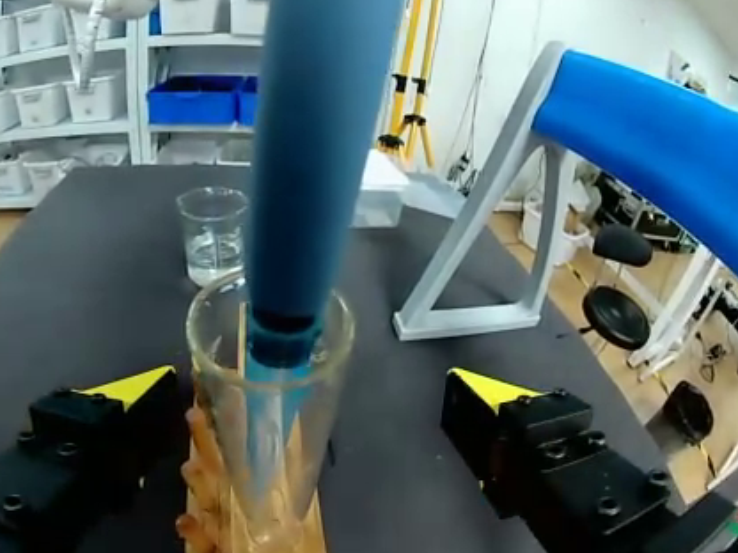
Q1. In the actual world, the point at (600, 32) is how far from the point at (527, 80)? In m, please.
A1. 3.234 m.

Q2. Not the pixel distance, the real one: how far is the point at (47, 140) from the point at (103, 20)? In m, please.
A2. 0.876 m.

Q3. what depth is the point at (215, 137) at
In m, please.
A3. 1.832 m.

